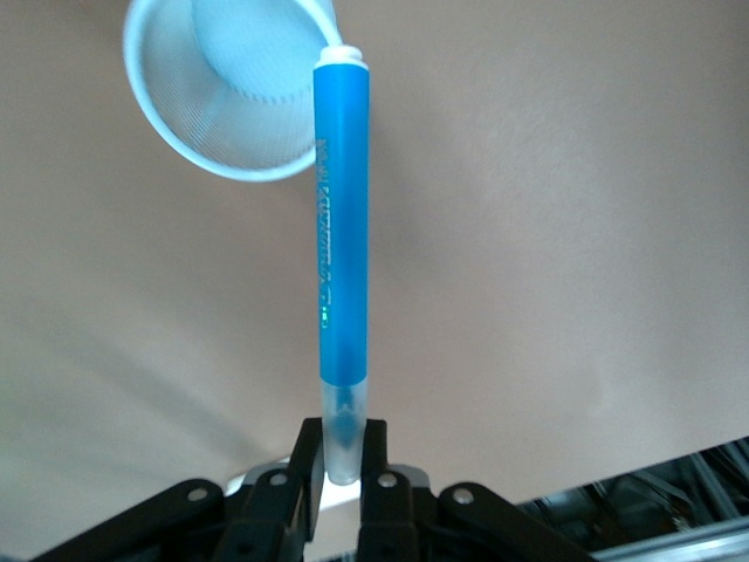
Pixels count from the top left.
how long the blue marker seen at (342, 75) in real life
Options: 5 in | 9 in | 2 in | 3 in
Answer: 5 in
